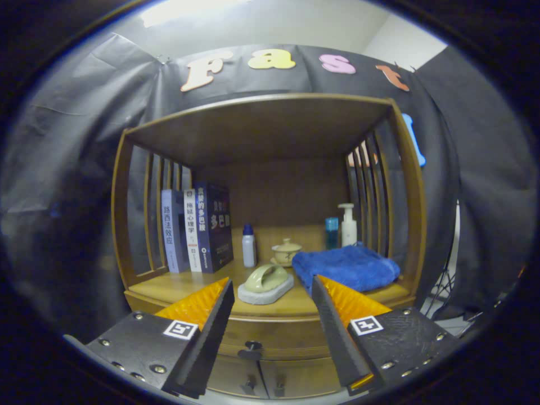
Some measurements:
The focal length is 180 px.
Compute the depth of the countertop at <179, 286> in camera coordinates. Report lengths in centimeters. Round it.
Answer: approx. 33 cm
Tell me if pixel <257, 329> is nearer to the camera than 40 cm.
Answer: yes
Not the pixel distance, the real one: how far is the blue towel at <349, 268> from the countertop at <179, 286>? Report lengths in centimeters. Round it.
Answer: approx. 35 cm
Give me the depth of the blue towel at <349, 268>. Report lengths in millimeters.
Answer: approx. 278 mm
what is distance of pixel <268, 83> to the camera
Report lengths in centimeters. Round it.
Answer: approx. 61 cm
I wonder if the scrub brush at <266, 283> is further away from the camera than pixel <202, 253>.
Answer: no
